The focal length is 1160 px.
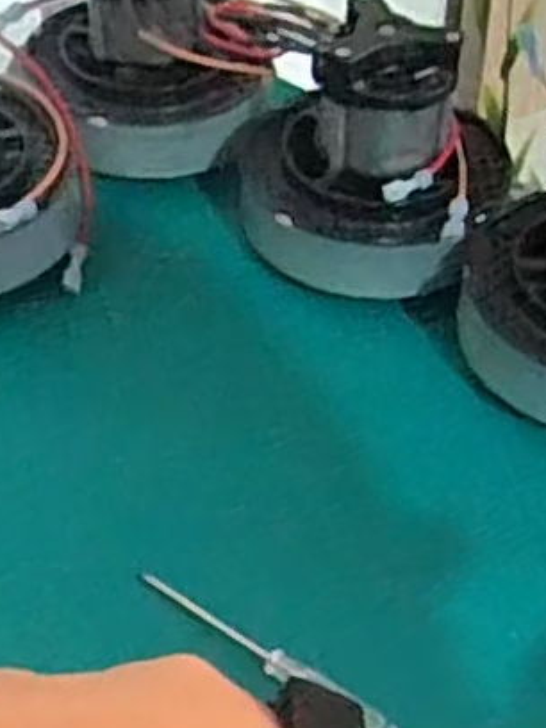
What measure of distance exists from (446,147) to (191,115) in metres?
0.142

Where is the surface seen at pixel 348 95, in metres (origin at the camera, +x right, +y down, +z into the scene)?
(0.034, -0.118, 0.523)

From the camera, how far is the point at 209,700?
0.245m

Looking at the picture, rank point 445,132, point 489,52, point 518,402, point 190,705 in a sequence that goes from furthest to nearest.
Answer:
point 489,52
point 445,132
point 518,402
point 190,705

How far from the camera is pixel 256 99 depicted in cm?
62.3

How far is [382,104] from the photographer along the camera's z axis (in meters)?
0.522

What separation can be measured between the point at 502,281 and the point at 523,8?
565 millimetres

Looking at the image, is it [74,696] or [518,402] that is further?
[518,402]

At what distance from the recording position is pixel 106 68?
24.17 inches

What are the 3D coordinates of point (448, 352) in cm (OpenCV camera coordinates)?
(7.9, -0.5, 52.2)

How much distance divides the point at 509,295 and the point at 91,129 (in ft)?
0.753

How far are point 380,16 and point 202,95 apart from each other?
12.1cm

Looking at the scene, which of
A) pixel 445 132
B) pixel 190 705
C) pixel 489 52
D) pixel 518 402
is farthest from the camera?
pixel 489 52

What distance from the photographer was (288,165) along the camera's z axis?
1.826 feet

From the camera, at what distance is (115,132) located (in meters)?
0.597

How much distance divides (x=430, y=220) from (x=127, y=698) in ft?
1.114

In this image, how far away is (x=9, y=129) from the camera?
0.572 m

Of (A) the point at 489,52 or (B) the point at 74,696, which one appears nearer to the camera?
(B) the point at 74,696

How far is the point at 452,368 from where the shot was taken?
52.3cm

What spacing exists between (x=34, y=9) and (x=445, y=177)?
0.272 m

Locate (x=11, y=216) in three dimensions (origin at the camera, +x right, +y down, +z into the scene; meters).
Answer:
(-0.112, -0.063, 0.514)

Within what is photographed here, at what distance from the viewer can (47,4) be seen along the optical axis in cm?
67.8

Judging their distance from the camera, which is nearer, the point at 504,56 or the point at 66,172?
the point at 66,172
